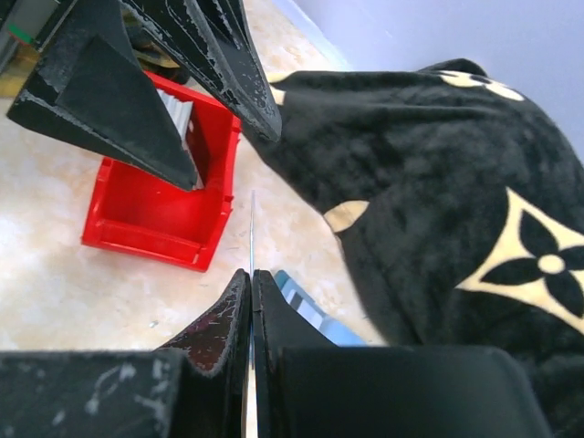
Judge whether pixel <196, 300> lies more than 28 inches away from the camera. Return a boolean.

false

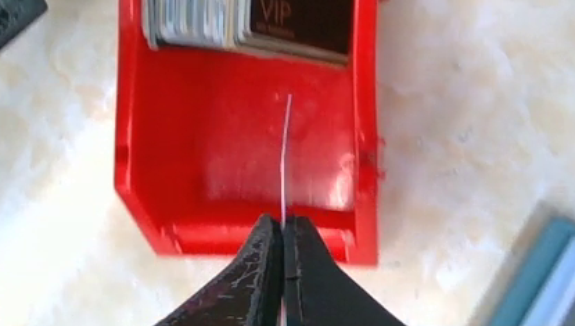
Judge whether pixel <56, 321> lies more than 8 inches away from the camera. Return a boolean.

true

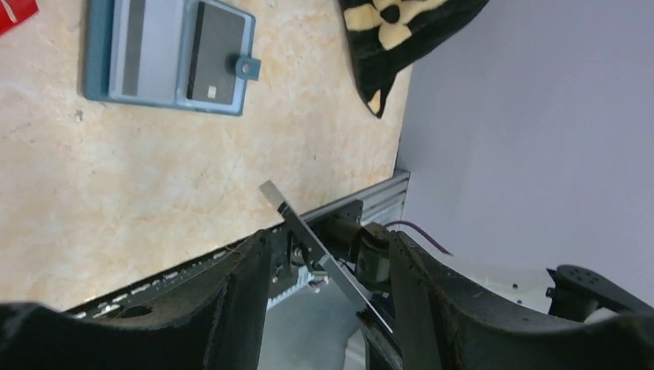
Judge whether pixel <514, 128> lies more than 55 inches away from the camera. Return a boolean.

false

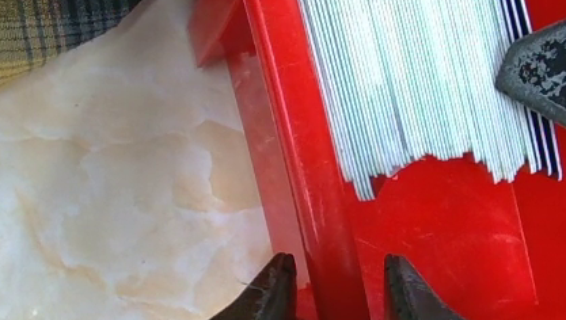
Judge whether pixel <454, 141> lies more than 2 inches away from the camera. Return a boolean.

true

